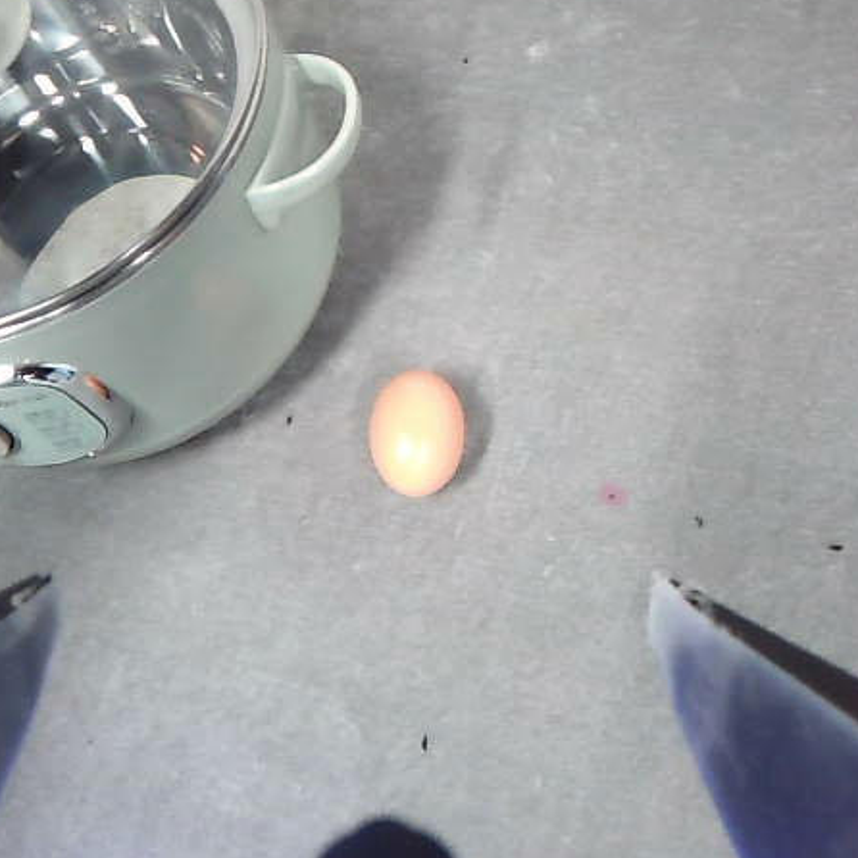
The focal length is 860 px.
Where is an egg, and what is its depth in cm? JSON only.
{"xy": [416, 435], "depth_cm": 37.1}
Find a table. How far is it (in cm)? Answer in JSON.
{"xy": [745, 260], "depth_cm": 40.9}
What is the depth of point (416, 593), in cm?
37.9
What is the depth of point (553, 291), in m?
0.424
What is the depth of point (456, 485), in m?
0.395
